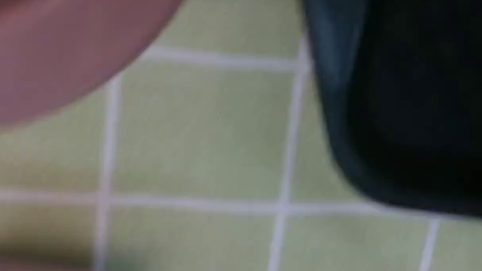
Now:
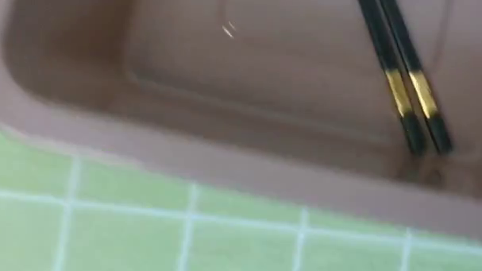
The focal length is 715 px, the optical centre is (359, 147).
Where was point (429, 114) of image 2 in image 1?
out of view
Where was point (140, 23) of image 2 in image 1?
out of view
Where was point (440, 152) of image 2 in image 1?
out of view
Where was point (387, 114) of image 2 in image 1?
out of view
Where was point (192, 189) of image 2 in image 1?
out of view
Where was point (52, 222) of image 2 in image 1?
out of view
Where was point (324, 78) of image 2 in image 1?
out of view
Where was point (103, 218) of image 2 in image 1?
out of view
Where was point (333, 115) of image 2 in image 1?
out of view
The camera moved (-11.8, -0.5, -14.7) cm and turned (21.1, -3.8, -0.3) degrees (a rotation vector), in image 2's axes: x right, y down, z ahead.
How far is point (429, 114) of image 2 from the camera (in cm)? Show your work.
Same point in image 1: out of view, so can't triangulate
Depth by eye ~ 32.5 cm
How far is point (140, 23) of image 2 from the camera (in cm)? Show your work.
Same point in image 1: out of view, so can't triangulate
Depth by eye ~ 30.9 cm
